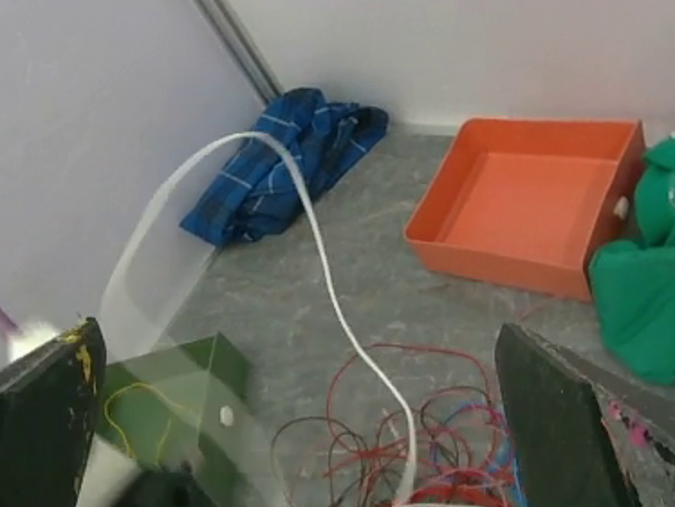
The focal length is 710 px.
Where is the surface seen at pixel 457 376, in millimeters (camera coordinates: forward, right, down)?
(693, 116, 119)

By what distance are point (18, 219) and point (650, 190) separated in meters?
0.681

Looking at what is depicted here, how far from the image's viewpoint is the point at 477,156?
84.6cm

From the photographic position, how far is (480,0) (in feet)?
2.470

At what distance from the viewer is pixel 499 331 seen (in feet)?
2.316

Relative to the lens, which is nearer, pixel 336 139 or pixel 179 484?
pixel 179 484

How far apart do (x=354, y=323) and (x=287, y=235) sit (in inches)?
7.63

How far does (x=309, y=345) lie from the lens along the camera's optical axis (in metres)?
0.801

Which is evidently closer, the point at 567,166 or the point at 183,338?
the point at 567,166

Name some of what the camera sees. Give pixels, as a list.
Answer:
- cables (457, 504)

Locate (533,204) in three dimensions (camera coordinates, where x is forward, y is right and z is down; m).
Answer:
(0.779, 0.213, -0.054)

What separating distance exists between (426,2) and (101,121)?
426mm

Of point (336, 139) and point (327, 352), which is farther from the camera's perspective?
point (336, 139)

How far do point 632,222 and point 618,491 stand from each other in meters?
0.658

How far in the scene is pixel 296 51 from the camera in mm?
981

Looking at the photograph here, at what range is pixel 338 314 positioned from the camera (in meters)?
0.808

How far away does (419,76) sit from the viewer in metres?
0.900

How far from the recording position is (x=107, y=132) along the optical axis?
89.1cm
